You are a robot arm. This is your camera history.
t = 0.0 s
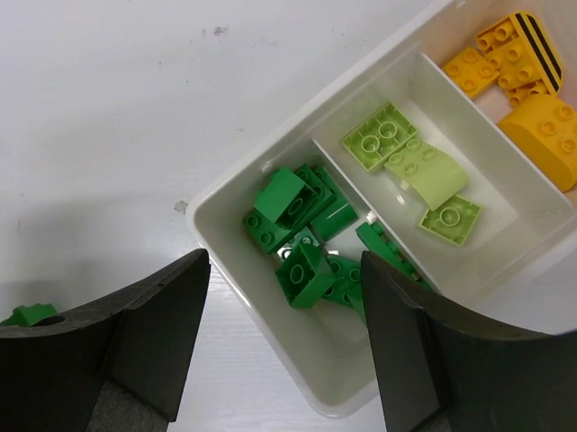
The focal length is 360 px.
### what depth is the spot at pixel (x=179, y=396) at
11.7 cm

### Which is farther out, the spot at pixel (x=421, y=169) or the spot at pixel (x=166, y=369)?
The spot at pixel (x=421, y=169)

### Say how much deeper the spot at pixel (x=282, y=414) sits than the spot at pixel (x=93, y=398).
20.2 cm

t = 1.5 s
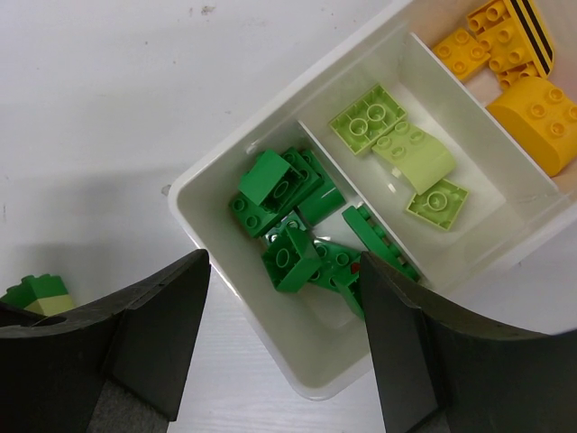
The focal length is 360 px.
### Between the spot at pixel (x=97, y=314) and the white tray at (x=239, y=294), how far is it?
10.8 cm

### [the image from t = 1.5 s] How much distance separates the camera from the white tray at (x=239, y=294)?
18.7 cm

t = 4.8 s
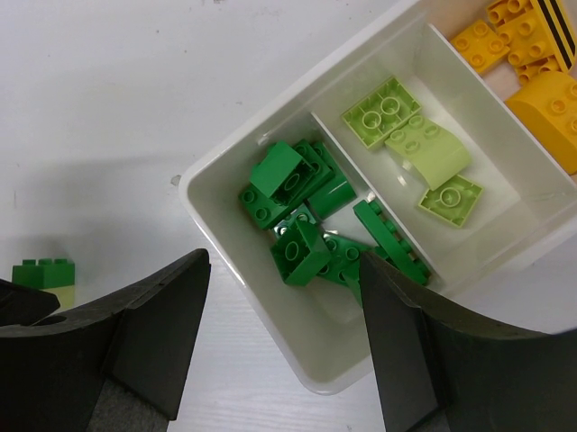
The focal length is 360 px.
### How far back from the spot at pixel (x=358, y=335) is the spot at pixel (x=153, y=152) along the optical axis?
8.7 cm

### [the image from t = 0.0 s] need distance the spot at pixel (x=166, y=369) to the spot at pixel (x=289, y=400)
19.7 cm

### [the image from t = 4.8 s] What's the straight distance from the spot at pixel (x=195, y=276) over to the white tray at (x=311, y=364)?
8.8 cm

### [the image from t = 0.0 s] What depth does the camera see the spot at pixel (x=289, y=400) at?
27.2 cm

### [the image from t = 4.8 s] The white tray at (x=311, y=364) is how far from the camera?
18.3 cm

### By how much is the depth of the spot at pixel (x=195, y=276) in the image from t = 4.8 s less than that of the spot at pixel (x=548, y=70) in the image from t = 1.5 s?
10.0 cm

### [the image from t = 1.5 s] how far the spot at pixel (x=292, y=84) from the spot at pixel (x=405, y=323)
15.0 cm

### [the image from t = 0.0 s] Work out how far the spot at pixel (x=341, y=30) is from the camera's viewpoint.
30.1 cm

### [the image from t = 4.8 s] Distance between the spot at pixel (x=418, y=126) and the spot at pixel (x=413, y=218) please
6.6 cm

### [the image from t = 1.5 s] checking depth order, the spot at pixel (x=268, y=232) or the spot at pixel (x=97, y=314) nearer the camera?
The spot at pixel (x=97, y=314)

